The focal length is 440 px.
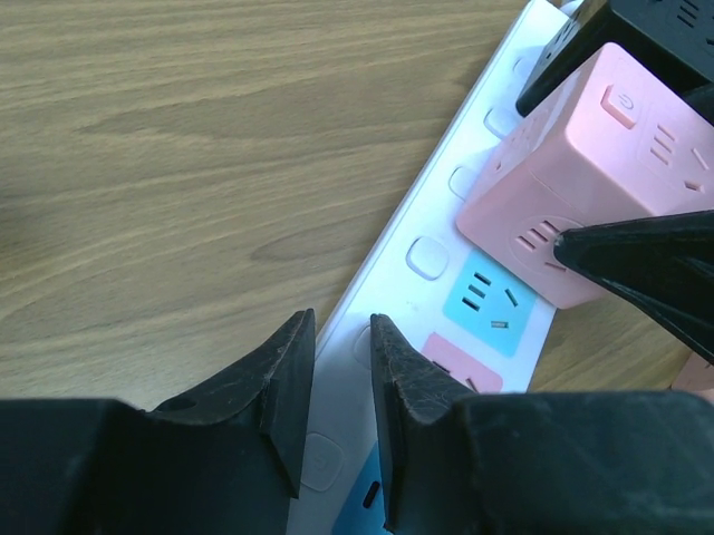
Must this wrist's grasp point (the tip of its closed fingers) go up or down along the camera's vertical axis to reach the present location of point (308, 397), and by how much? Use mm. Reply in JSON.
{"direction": "down", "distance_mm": 22}

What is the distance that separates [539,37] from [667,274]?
0.170 m

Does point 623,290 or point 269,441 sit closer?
point 269,441

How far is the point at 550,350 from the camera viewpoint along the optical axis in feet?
0.680

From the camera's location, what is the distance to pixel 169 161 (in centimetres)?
18.5

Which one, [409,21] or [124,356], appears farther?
[409,21]

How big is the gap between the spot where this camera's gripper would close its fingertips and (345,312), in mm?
9

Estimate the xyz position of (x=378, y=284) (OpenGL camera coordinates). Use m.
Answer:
(0.007, -0.004, -0.164)

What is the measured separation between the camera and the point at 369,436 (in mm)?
146

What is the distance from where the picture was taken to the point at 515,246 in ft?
0.525

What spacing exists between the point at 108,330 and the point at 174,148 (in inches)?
3.19

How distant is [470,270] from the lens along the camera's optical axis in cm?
17.3

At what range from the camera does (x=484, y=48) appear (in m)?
0.262

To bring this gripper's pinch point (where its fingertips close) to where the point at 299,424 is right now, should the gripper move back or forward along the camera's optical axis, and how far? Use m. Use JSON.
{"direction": "back", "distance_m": 0.034}

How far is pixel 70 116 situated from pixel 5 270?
0.069 m

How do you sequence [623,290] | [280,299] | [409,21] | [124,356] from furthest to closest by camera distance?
1. [409,21]
2. [280,299]
3. [124,356]
4. [623,290]

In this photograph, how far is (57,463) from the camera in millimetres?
31

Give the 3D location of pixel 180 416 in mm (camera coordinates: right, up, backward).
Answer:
(-27, -22, -66)

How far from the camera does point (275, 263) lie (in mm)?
184

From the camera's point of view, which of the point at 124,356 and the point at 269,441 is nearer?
the point at 269,441

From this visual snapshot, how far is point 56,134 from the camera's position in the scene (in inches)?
6.90

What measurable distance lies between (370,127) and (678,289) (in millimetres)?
151

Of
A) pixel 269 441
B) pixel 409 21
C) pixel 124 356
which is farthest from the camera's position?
pixel 409 21

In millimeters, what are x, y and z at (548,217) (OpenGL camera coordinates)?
(62, 18, -142)

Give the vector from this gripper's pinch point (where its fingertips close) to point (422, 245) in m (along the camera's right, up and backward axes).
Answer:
(0.030, 0.027, -0.023)

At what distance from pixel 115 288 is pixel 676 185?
19.2 cm

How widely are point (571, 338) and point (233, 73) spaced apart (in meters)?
0.208
